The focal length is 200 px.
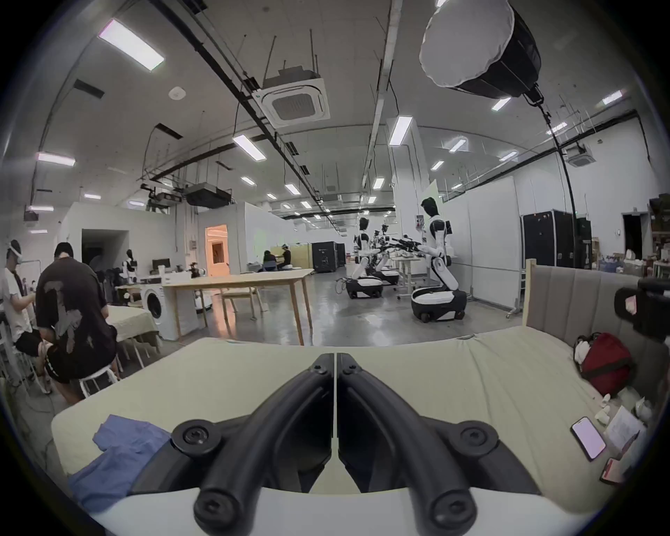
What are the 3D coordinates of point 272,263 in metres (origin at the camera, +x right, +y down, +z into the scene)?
(-2.068, -0.156, 6.276)

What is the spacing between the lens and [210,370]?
69.8 centimetres

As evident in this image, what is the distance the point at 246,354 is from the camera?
0.883 m

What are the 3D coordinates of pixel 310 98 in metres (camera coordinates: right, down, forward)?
(-0.360, -2.504, 2.192)

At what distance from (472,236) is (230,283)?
3367 mm

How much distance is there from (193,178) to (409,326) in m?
8.370

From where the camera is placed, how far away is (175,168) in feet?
12.152

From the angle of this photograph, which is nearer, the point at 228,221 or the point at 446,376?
the point at 446,376

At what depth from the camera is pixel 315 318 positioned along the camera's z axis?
9.360 ft

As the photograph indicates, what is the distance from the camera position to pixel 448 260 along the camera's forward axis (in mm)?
2273

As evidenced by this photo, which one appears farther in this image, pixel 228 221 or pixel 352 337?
pixel 228 221

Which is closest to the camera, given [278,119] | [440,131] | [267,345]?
[267,345]

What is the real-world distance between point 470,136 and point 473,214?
5604 millimetres

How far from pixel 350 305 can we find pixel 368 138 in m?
5.894

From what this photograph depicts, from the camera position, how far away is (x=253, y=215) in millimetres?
6934

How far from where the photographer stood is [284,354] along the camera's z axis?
0.900m

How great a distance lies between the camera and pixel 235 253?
21.508 ft

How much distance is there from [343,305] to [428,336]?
5.853ft

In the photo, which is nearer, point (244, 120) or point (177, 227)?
point (244, 120)

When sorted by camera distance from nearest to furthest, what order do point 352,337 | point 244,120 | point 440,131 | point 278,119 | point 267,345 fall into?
point 267,345
point 352,337
point 278,119
point 244,120
point 440,131

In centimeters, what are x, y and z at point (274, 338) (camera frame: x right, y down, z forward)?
(-70.6, 81.3, 215.9)

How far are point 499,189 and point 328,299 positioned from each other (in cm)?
354.1

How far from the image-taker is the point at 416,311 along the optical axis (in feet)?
7.643
